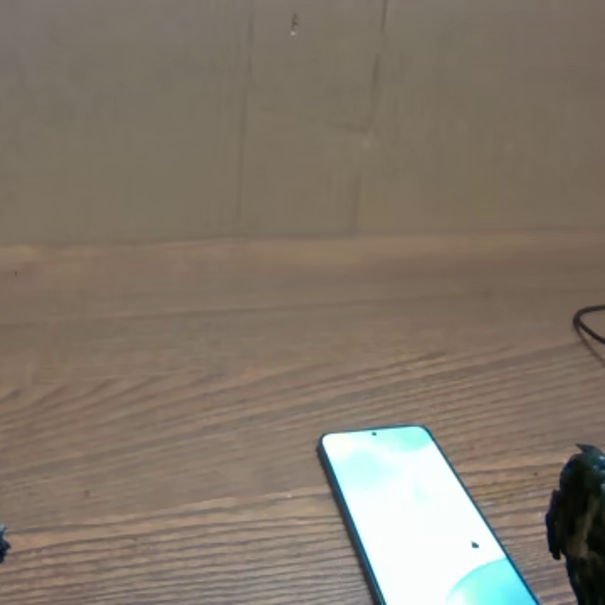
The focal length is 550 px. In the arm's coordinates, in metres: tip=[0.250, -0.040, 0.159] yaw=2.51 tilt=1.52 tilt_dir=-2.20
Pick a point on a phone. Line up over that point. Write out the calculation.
Phone: at (434, 557)
Where the gripper would land: below the image
Error right in the image ≈ 0.104 m
Error up in the image ≈ 0.115 m
Image right, in the arm's axes = (cos(yaw), sin(yaw)) = (cos(2.51), sin(2.51)) = (-0.807, 0.590)
Image up, in the arm's axes = (-sin(yaw), cos(yaw)) = (-0.590, -0.807)
Move = error right * image right + error up * image up = 0.104 * (-0.807, 0.590) + 0.115 * (-0.590, -0.807) = (-0.152, -0.031) m
Goal = tip + move = (0.250, -0.040) + (-0.152, -0.031) = (0.098, -0.071) m
Distance to move = sqrt((-0.152)^2 + (-0.031)^2) = 0.155 m
Already lined up (within 0.02 m)? 0.155 >= 0.02, so no
